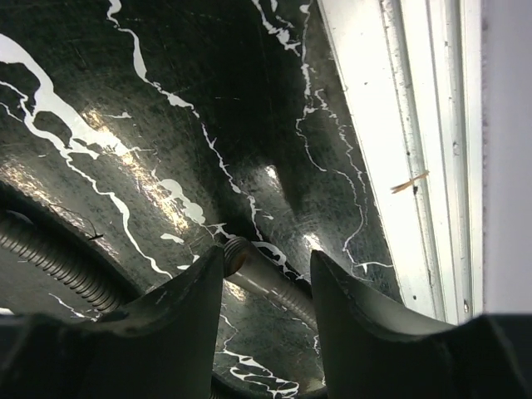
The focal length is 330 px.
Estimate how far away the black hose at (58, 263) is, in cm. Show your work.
Physical span ≈ 1.5 cm
Edges: (51, 275), (69, 247)
Apparent span = √((69 − 51)² + (275 − 247)²) = 33 px
Distance from the camera = focal length × physical span / apparent span = 330 × 1.5 / 33 = 15.0 cm
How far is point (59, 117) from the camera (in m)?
0.118
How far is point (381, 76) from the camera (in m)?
0.124
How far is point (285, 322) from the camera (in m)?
0.218
